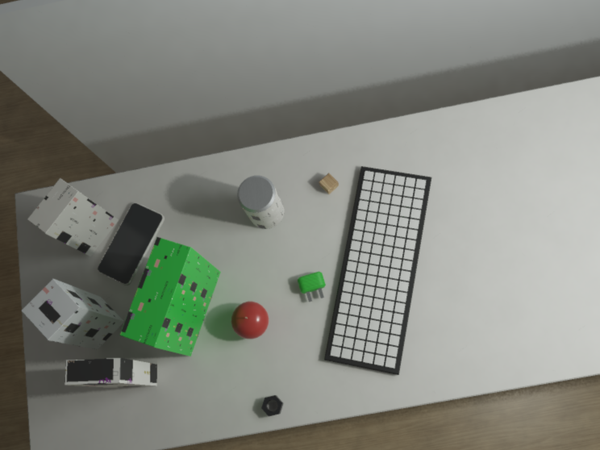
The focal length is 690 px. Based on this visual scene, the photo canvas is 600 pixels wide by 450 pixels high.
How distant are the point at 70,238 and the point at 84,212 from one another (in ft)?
0.17

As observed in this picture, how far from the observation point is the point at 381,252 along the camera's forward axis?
123.4 centimetres

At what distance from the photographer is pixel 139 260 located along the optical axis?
1284 millimetres

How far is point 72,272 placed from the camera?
4.270 feet

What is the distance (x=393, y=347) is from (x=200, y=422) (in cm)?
35.9

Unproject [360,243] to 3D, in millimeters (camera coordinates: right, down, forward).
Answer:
(107, 32, 1239)

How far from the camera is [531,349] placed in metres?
1.18

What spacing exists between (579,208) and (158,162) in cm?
122.1

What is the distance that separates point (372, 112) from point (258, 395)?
994 millimetres

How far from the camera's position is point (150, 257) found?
1.07 meters

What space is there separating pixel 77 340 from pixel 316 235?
0.45 m

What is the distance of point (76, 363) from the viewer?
106.9 centimetres

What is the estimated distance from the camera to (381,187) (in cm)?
126.0

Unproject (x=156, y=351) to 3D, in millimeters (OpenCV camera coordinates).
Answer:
(-257, 227, 1247)

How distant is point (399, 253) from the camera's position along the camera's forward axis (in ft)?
4.02

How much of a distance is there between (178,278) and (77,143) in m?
1.27

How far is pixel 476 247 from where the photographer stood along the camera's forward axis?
4.040 feet

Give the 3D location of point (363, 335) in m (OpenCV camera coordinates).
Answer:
(0.109, 0.191, 1.198)
